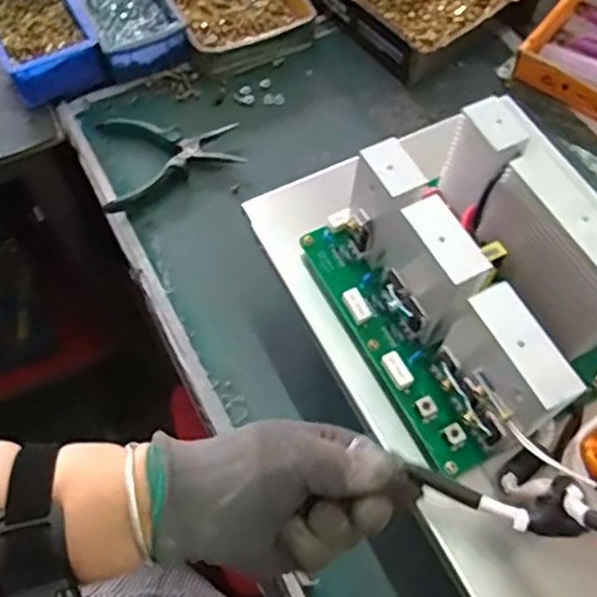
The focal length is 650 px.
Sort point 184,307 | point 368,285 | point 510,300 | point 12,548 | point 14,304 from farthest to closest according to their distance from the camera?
point 14,304, point 184,307, point 368,285, point 510,300, point 12,548

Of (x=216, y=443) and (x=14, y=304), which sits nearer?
(x=216, y=443)

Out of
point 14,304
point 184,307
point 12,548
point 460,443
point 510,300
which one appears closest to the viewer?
point 12,548

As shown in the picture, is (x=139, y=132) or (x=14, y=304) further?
(x=14, y=304)

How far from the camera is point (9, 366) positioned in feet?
3.489

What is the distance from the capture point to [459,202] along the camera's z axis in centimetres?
43.9

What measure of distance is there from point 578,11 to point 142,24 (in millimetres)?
497

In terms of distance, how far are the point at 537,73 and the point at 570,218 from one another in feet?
1.264

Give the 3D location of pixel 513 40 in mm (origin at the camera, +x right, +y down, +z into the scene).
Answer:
(246, -295, 743)

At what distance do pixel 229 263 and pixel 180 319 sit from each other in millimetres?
70

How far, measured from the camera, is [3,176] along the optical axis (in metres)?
0.705

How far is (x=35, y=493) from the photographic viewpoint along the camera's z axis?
32.1 centimetres

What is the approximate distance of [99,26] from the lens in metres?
0.720

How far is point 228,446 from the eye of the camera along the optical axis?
34.9 cm

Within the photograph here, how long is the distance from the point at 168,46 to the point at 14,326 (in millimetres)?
605

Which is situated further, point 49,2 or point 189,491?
point 49,2

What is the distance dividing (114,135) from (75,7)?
6.48 inches

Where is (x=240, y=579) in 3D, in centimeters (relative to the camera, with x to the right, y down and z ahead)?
(-6.4, 31.2, 71.6)

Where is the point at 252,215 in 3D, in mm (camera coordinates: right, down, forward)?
(-35, -62, 482)

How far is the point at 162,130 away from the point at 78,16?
0.170 meters

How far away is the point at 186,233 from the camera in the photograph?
2.019 feet

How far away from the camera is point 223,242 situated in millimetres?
610

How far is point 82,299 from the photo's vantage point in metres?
1.071
